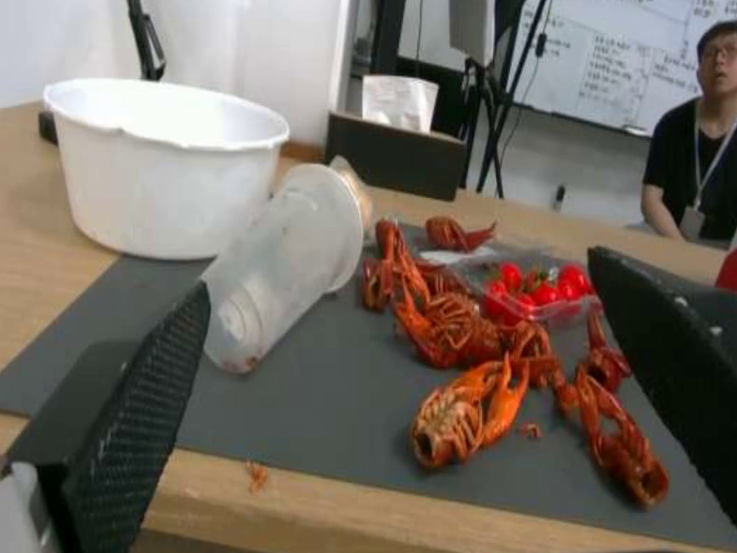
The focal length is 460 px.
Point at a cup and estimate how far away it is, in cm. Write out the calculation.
Position in the image: (284, 264)
Opposite edges: (241, 231), (320, 298)
Apparent size = √((320 − 241)² + (298 − 231)²) = 104 px
Real size ≈ 7.5 cm
Distance from the camera = focal length × real size / apparent size = 460 × 7.5 / 104 = 33.2 cm
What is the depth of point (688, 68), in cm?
255.9
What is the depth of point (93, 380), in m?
0.08
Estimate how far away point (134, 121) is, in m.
0.51
